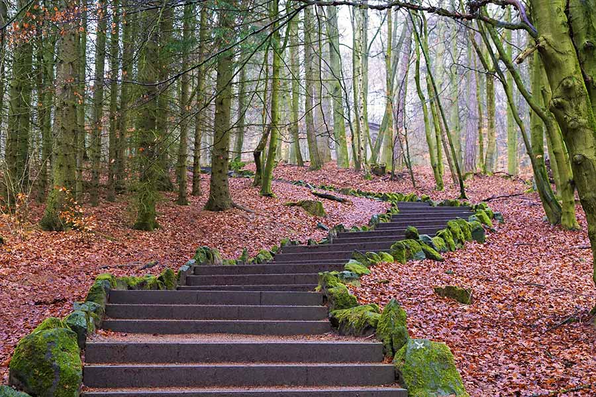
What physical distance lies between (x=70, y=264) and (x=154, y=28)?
5.15 metres

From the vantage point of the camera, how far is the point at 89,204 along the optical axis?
16.5 metres

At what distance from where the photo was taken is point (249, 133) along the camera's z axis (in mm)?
37156

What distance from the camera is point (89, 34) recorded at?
49.0 ft

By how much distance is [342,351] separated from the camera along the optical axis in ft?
20.0

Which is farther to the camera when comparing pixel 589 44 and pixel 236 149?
pixel 236 149

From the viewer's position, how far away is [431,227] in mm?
14523

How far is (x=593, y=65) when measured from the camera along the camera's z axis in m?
6.57

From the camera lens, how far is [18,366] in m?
5.09

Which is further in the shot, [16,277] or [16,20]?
[16,20]

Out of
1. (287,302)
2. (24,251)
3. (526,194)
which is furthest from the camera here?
(526,194)

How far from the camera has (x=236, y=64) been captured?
9328 mm

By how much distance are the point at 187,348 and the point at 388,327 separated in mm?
2214

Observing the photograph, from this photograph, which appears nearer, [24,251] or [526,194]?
[24,251]

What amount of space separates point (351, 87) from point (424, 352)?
3020cm

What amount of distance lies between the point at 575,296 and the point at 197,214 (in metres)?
10.4

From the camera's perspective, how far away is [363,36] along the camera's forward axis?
95.1 ft

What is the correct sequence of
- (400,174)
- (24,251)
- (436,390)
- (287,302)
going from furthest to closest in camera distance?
(400,174) → (24,251) → (287,302) → (436,390)

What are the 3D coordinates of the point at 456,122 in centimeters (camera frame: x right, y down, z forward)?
(894, -431, 3138)

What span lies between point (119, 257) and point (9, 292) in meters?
3.17

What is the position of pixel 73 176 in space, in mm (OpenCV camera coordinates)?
(-5255, -520, 13047)

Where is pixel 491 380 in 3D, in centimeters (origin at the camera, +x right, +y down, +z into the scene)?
(202, 190, 581)

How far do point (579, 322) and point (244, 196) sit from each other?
13399 mm
